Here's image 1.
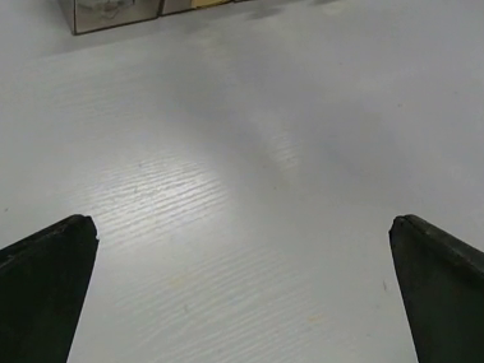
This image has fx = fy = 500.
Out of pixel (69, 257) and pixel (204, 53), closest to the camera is pixel (69, 257).
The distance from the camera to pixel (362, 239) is 42 centimeters.
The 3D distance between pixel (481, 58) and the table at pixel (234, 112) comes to 32 centimeters.
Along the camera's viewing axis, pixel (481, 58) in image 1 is 56 centimeters out.
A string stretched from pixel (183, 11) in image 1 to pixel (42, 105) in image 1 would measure 16 centimeters.
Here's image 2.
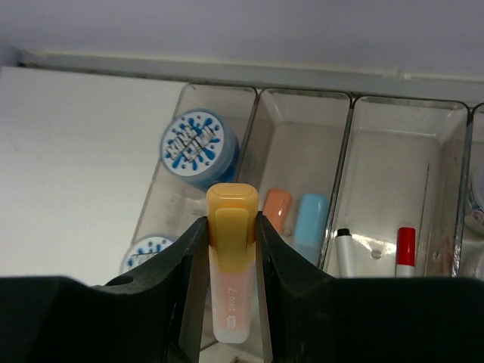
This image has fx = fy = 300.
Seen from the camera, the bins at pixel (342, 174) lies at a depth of 27 centimeters.
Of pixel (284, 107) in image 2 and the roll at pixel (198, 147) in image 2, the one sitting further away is pixel (284, 107) in image 2.
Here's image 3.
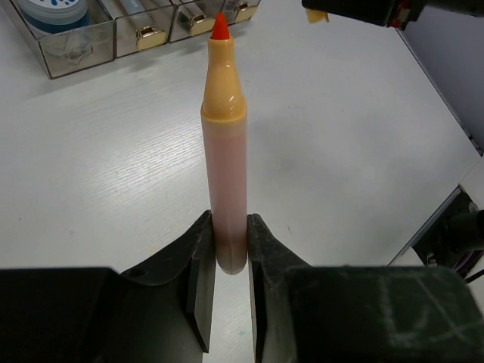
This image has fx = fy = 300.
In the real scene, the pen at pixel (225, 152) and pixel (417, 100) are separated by 64 centimeters, point to point.
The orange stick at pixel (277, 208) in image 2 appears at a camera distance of 27 centimeters.
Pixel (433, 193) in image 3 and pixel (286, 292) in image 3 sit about 60 centimeters from each other.
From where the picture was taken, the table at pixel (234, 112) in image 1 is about 43 centimeters away.
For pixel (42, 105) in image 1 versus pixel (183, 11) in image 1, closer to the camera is pixel (42, 105) in image 1.
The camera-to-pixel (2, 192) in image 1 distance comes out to 35 centimeters.
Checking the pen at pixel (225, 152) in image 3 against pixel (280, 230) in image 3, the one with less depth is the pen at pixel (225, 152) in image 3.
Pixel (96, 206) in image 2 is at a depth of 35 centimeters.
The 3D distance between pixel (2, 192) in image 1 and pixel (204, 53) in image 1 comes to 20 centimeters.
